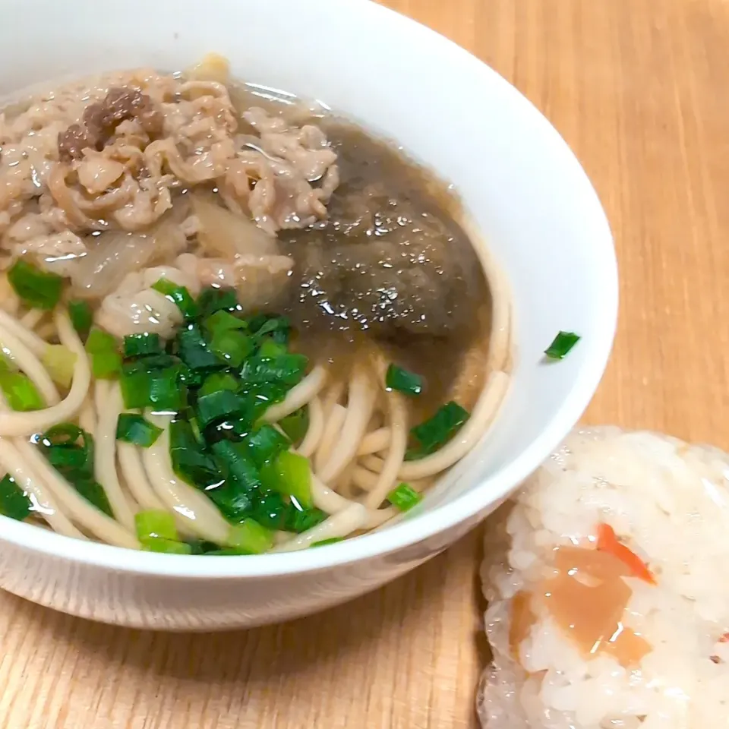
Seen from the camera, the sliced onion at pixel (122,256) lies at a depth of 28.5 cm.
